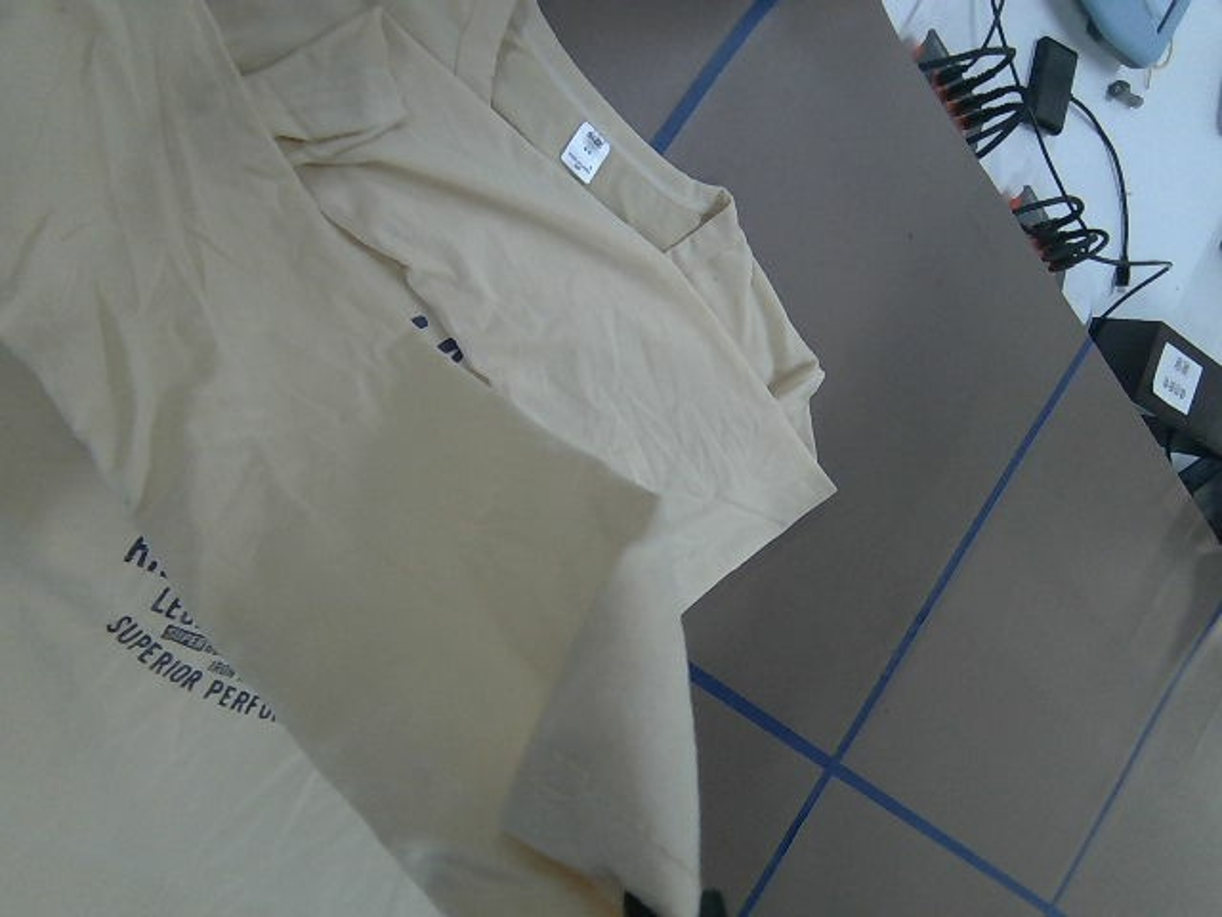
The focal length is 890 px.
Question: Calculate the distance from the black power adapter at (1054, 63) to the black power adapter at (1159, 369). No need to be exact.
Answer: 29 cm

